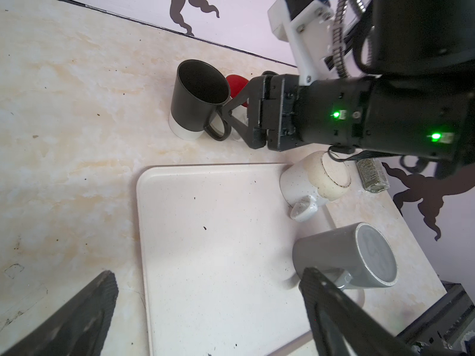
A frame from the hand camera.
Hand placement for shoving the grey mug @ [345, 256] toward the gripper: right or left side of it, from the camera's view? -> right
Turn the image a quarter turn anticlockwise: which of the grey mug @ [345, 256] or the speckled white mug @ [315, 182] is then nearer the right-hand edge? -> the grey mug
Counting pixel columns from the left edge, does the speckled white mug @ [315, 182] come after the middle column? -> yes
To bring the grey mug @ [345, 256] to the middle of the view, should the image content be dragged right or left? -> left
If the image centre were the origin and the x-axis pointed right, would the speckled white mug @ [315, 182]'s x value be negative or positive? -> positive
